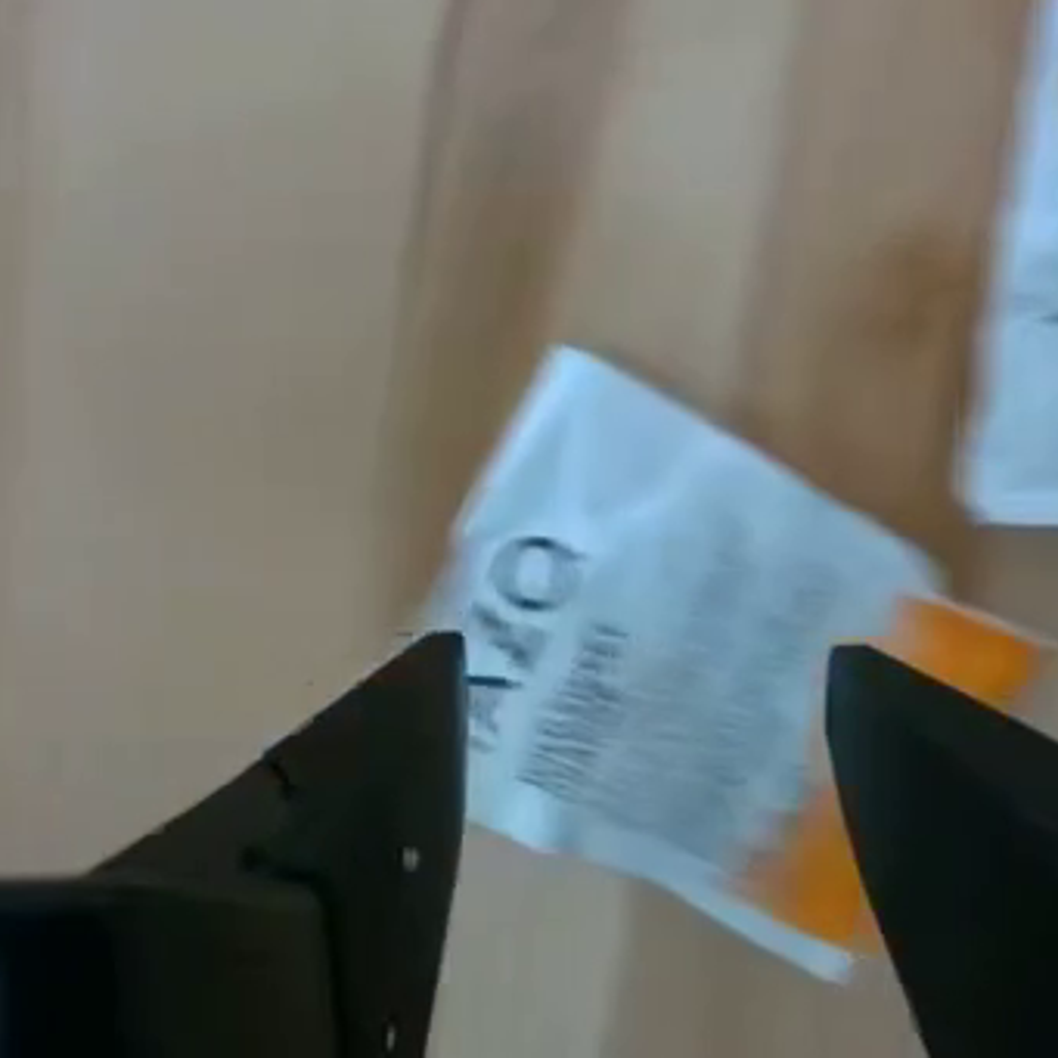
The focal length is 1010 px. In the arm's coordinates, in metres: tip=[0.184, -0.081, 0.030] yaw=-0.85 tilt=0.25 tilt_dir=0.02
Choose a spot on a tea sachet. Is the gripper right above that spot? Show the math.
Tea sachet: pixel (690, 687)
Where the gripper would land: (608, 613)
Offset right in the image ≈ 0.011 m
Offset up in the image ≈ -0.011 m
Image right, in the arm's axes = (cos(yaw), sin(yaw)) = (cos(-0.85), sin(-0.85)) = (0.660, -0.751)
Image up, in the arm's axes = (-sin(yaw), cos(yaw)) = (0.751, 0.660)
Move = offset right * image right + offset up * image up = 0.011 * (0.660, -0.751) + (-0.011) * (0.751, 0.660) = (-0.001, -0.016) m
New position = tip + move = (0.184, -0.081) + (-0.001, -0.016) = (0.183, -0.097) m
Distance to move = sqrt((-0.001)^2 + (-0.016)^2) = 0.016 m
Lined up (within 0.02 m)? 0.016 < 0.02, so yes
